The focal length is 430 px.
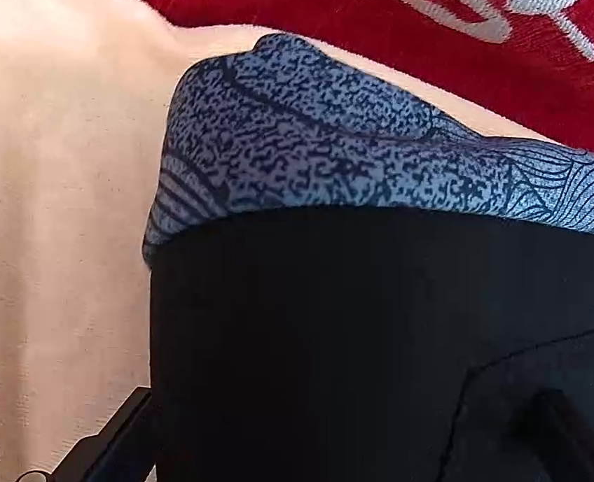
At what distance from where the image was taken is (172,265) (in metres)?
0.096

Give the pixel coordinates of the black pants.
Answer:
(378,420)

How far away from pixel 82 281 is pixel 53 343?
18 millimetres

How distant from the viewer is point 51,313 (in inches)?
3.76

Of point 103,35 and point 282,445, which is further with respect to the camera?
point 103,35

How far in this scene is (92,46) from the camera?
104 millimetres

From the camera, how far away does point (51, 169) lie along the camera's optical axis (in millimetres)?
100

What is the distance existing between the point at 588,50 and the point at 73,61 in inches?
6.58

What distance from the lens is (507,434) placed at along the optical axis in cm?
8.8

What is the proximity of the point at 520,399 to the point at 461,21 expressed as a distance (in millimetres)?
114

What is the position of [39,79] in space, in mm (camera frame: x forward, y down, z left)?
(98, -45, 72)

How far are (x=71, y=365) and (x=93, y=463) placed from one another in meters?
0.031

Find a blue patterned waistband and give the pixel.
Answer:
[378,154]

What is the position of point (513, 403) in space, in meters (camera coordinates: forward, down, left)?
(0.091, 0.040, -0.052)

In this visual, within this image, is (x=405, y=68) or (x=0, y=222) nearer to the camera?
(x=0, y=222)

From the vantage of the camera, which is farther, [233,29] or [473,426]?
[233,29]

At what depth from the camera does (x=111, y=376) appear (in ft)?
0.326

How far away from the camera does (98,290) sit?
0.333 feet

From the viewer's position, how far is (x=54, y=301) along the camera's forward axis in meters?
0.096
